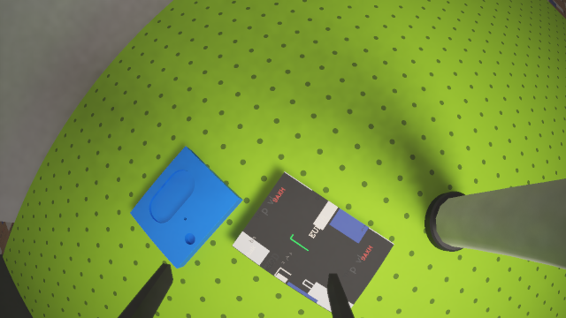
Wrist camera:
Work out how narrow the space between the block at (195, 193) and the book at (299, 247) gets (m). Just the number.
0.03
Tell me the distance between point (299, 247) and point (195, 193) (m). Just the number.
0.16
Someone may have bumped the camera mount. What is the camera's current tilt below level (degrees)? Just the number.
76
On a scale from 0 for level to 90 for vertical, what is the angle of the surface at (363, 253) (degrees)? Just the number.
0
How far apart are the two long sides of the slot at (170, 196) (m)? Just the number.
0.04
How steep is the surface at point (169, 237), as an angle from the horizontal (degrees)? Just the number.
0
